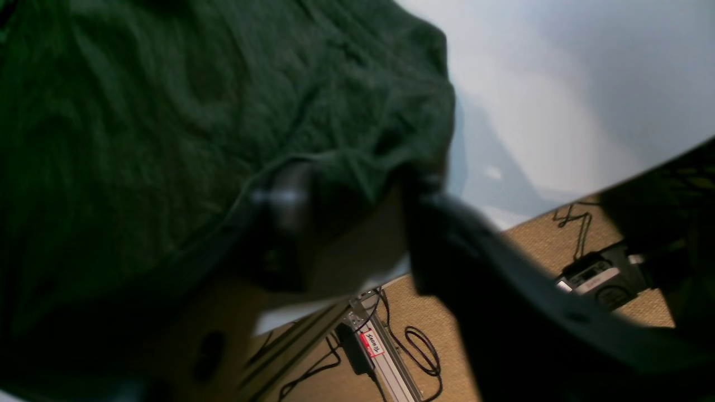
Operator: Distance of the point at (516, 25) from the lens?
Robot: about 4.9 in
Operator: Distance of the point at (548, 63) from the lens?
Robot: about 4.8 in
Operator: Distance of the point at (363, 23) from the lens?
Robot: about 5.0 in
